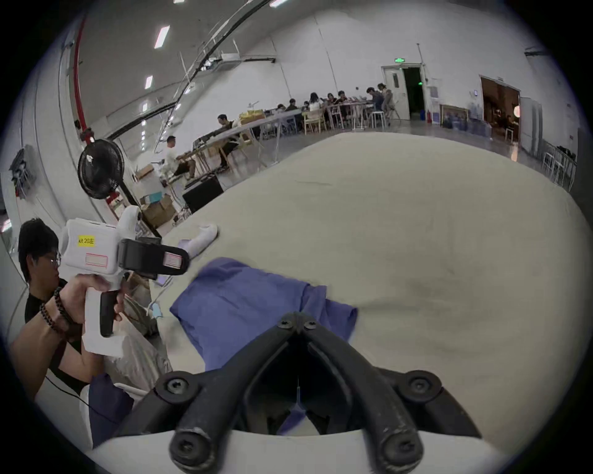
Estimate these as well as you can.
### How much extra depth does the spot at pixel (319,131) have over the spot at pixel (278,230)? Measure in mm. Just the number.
4170

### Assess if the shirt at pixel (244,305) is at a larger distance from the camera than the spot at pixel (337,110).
no

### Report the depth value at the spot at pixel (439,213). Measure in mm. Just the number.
304

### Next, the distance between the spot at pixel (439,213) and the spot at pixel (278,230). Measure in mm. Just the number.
376

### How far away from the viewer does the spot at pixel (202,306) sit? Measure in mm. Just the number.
268

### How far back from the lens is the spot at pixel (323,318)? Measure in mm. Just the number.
212

